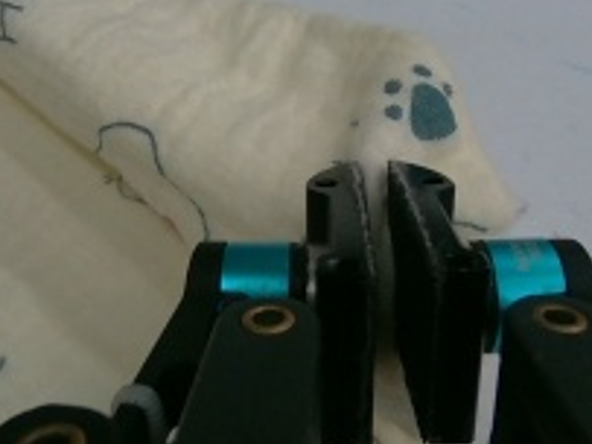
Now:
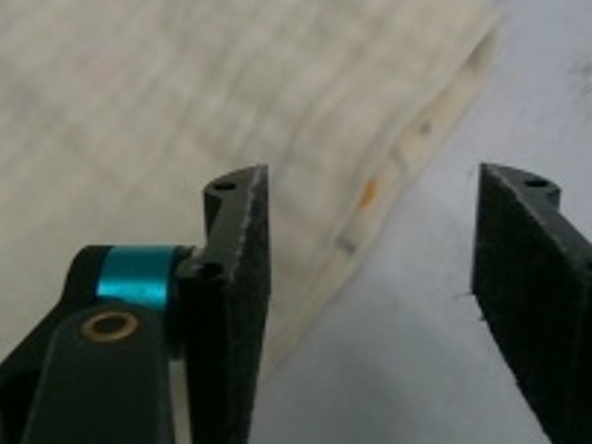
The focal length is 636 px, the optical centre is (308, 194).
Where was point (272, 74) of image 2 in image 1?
hidden
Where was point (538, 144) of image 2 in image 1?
hidden
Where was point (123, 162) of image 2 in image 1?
out of view
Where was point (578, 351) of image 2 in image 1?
on the gripper
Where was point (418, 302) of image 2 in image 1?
out of view
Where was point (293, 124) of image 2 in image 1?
hidden
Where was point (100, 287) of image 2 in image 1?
on the gripper
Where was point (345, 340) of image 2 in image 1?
out of view
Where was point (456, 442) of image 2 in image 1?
out of view
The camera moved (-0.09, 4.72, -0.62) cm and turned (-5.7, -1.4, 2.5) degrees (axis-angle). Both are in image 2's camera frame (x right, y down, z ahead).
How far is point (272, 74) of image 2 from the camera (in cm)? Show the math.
In image 1: hidden, so can't triangulate
Estimated depth ≈ 15.3 cm
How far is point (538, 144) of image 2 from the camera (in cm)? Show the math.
In image 1: hidden, so can't triangulate
Estimated depth ≈ 14.7 cm
